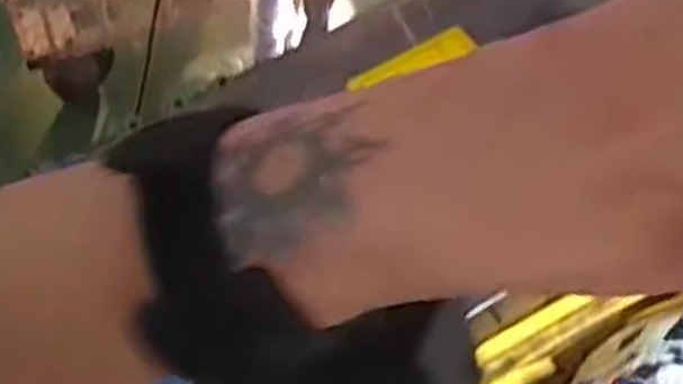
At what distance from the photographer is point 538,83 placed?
0.174m

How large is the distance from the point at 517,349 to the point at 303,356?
0.931 feet

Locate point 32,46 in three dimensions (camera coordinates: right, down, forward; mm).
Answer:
(-478, -227, 1308)

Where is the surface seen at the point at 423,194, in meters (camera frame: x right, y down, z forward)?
(0.015, 0.001, 0.170)

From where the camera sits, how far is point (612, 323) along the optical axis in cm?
54.8

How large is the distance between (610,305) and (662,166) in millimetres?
347

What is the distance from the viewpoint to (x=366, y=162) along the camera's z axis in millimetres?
175

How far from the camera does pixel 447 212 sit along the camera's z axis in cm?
16.8

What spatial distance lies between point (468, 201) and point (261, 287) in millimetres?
47

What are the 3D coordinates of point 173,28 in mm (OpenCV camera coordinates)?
(-277, -269, 1429)

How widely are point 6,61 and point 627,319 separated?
126.8 cm

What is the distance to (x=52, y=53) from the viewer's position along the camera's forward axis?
4.415ft

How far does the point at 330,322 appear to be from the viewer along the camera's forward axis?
0.636 feet

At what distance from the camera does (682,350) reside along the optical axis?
0.487m

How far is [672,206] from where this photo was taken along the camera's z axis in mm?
156

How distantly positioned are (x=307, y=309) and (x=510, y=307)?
29.8 cm

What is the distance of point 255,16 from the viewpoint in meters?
1.289

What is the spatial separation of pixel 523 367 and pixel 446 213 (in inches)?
13.06
